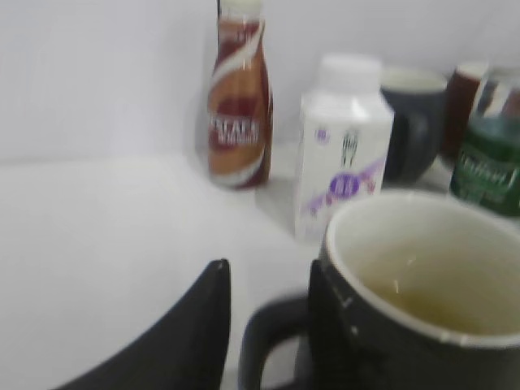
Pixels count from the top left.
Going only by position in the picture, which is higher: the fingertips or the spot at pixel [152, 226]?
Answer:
The spot at pixel [152, 226].
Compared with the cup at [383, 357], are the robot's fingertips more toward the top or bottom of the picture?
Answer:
Top.
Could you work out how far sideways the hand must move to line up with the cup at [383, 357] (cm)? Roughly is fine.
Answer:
Right: 2 cm.
